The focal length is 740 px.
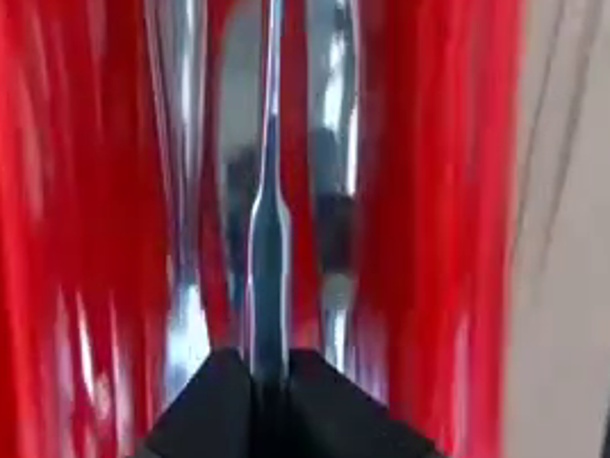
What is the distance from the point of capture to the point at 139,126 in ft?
0.71

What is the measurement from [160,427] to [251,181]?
0.15 m

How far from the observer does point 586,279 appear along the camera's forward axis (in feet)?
0.78

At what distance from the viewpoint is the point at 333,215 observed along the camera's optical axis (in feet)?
0.73

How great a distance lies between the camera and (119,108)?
0.21m

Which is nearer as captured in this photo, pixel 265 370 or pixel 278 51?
pixel 265 370

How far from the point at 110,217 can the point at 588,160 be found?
5.67 inches

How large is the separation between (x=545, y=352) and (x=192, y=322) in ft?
0.36

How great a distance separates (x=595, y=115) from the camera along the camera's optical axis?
235 mm

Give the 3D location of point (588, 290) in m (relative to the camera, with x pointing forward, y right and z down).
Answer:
(0.239, 0.085, 0.019)

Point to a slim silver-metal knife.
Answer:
[276, 108]

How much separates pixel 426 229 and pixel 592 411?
0.257 ft

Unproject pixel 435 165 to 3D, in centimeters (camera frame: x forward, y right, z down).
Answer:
(22.6, 3.7, -1.9)

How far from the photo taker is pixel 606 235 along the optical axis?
0.24m

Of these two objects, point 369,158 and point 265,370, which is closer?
point 265,370

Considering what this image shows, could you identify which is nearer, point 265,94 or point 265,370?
point 265,370

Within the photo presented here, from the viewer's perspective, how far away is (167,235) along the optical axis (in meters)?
0.22

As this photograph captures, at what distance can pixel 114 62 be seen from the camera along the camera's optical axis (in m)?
0.21
